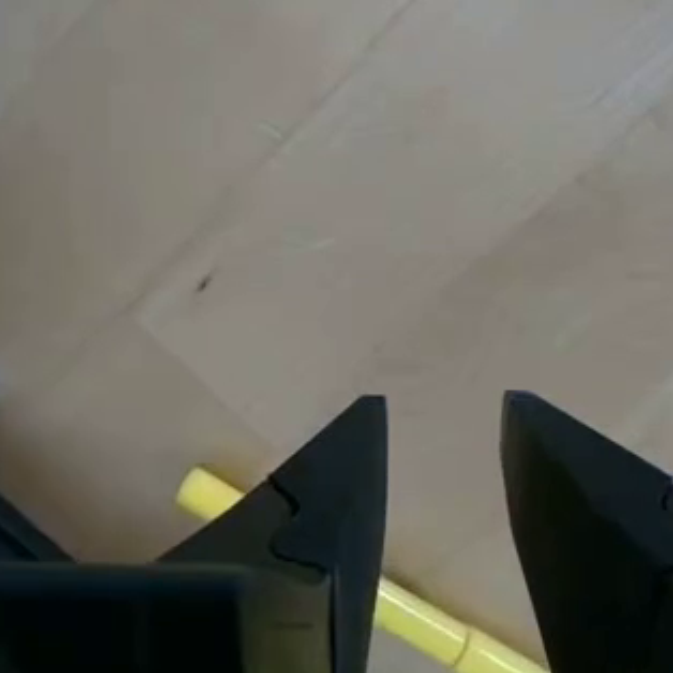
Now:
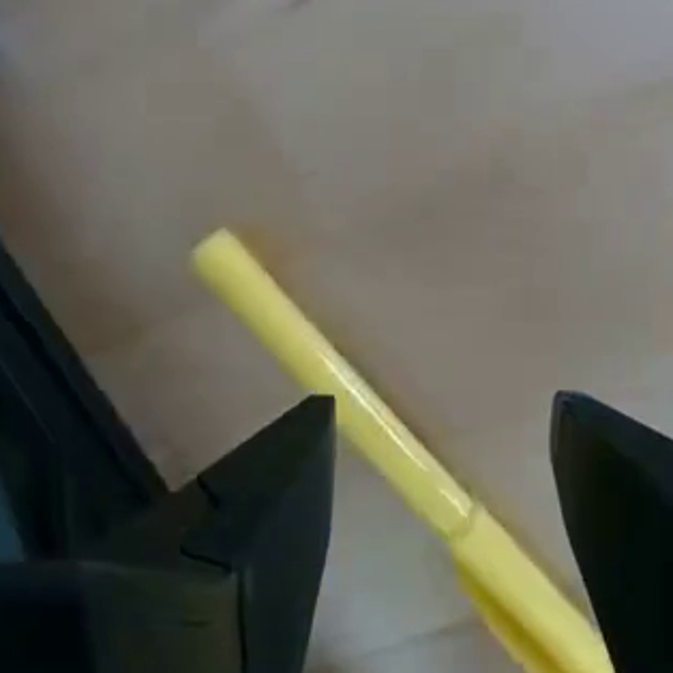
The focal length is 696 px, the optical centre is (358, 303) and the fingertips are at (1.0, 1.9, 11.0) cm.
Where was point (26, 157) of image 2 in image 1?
[39, 454]
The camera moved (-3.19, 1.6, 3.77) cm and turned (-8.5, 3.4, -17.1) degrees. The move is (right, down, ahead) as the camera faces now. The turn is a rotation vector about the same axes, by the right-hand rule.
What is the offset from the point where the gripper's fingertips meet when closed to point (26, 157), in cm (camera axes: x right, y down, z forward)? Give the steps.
Match in image 1: (39, 454)
Lens distortion: small
Without the rotation = (39, 454) rotated by (8.5, -3.4, 17.1) degrees = (-24, 245)
Parallax in y = 245 − 157 = 88 px
Pixels from centre = 245 − 303 = -58 px
Depth = (focal length × move down − pixels from centre × move ahead) / parallax = (696 × 1.6 − (-58) × 3.77) / 88 = (1113.6 − (-218.66)) / 88 = 1332.26 / 88 = 15.1 cm
Right of the camera = (x − centre x) × depth / focal length = (26 − 358) × 15.1 / 696 = -7.2 cm
Down from the camera = (y − centre y) × depth / focal length = (157 − 303) × 15.1 / 696 = -3.2 cm
From the fingertips = (right, down, depth) − fingertips = (-7.2, -3.2, 15.1) − (1.0, 1.9, 11.0) = (-8.2, -5.1, 4.1) cm
Would the fingertips close on that exact spot? no
